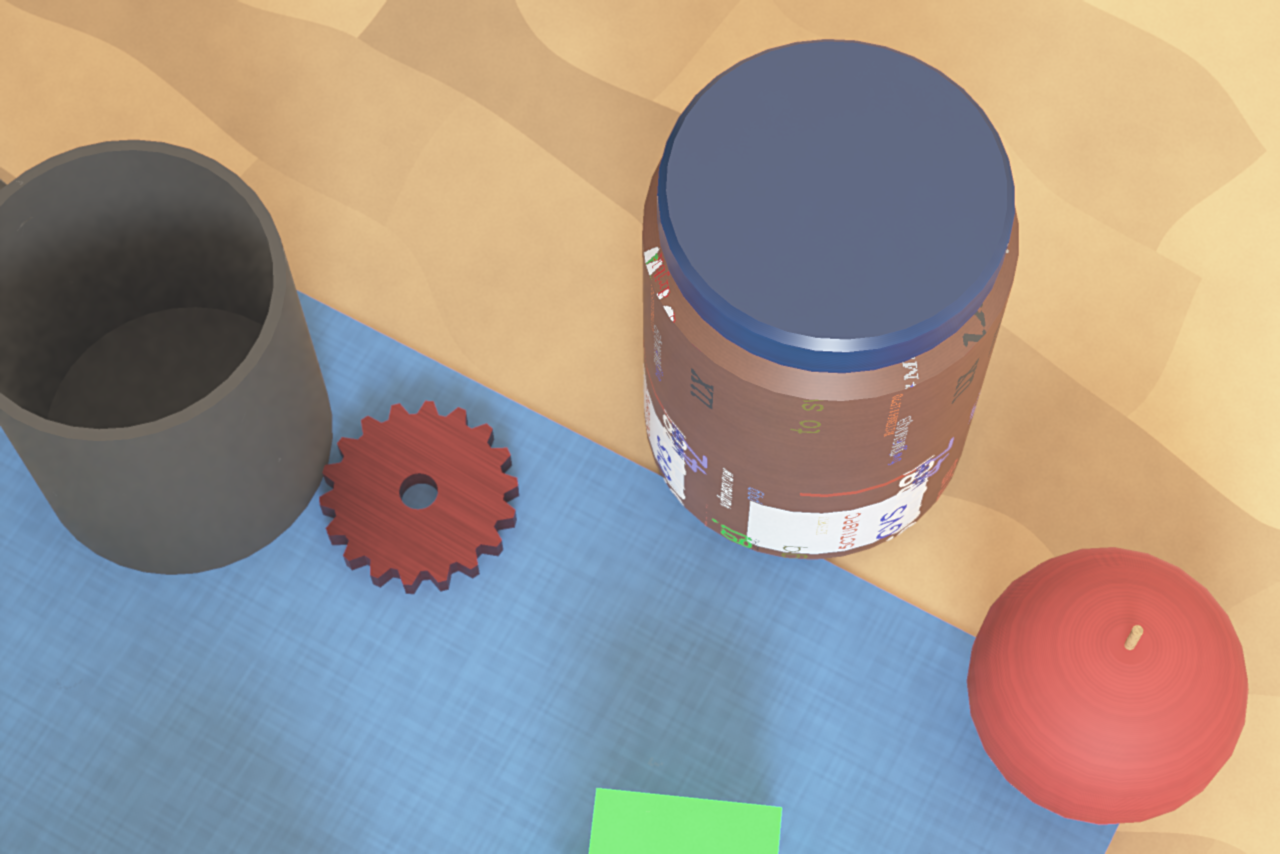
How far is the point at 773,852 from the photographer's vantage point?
0.550m

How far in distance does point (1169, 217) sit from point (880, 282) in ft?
0.596

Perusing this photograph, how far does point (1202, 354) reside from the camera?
651 millimetres

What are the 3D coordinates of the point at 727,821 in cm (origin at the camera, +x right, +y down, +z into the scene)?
(2.0, 9.2, 55.3)

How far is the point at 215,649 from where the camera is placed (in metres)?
0.617

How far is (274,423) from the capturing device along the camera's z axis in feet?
1.907

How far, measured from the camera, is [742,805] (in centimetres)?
55.5

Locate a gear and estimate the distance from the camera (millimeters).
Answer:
[431, 528], 623 millimeters

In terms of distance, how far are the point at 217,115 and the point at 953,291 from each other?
261 mm

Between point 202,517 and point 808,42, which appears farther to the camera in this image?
point 202,517

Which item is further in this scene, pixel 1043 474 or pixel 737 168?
pixel 1043 474

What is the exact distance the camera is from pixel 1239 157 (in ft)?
2.219

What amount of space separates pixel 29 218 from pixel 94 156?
2.4cm

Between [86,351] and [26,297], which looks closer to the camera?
[26,297]

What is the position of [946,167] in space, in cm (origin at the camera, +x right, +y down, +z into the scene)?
(6.9, -5.8, 52.9)

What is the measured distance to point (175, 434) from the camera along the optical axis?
21.63 inches

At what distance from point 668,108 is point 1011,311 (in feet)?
0.379

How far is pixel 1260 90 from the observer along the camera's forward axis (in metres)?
0.685
